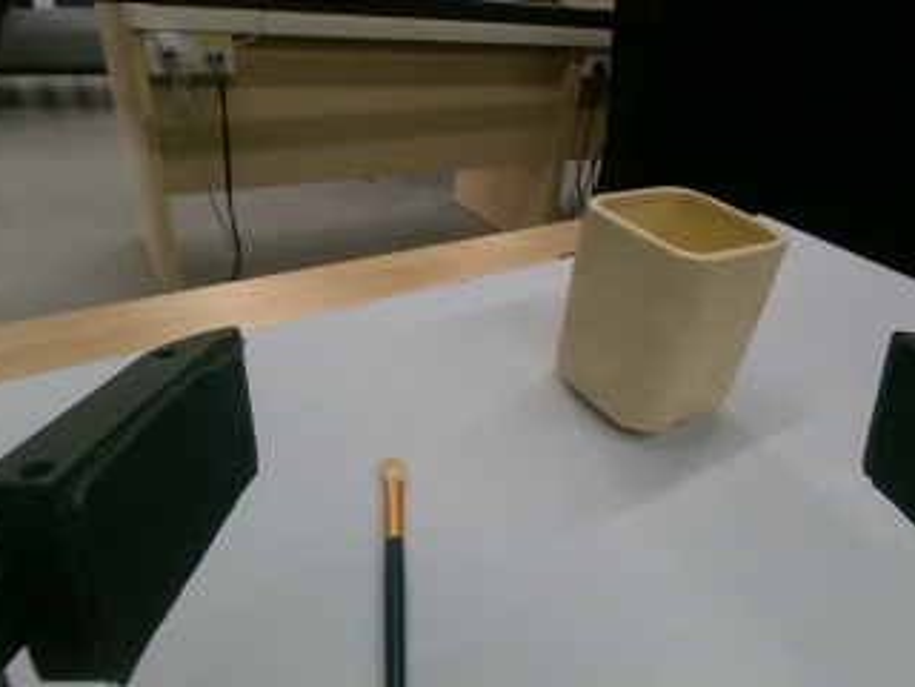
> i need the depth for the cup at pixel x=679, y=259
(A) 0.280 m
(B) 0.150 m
(A) 0.280 m
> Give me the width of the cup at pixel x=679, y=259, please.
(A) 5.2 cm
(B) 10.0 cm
(B) 10.0 cm
